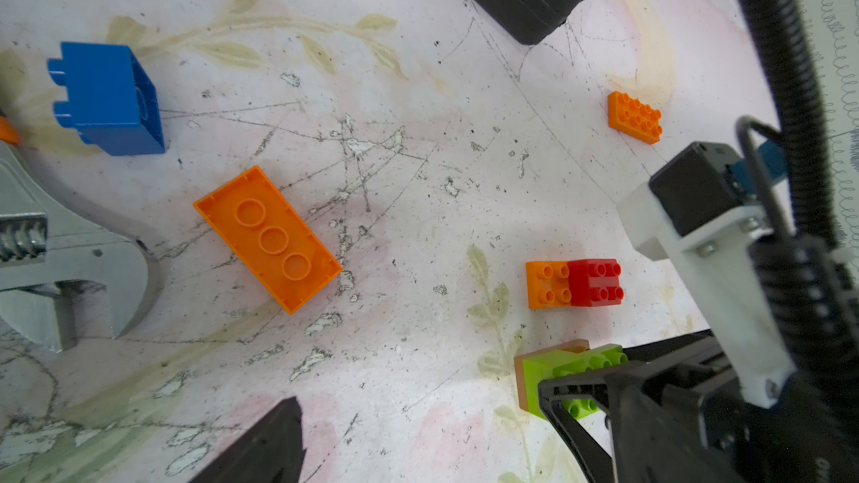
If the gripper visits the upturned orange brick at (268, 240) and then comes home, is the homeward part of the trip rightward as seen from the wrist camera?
Yes.
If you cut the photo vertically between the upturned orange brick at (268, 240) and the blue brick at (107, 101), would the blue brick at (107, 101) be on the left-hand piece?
Yes.
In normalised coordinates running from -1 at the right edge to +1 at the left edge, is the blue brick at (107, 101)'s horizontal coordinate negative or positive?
Positive.
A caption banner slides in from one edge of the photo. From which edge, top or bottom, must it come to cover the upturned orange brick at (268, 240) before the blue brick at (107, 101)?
Bottom.
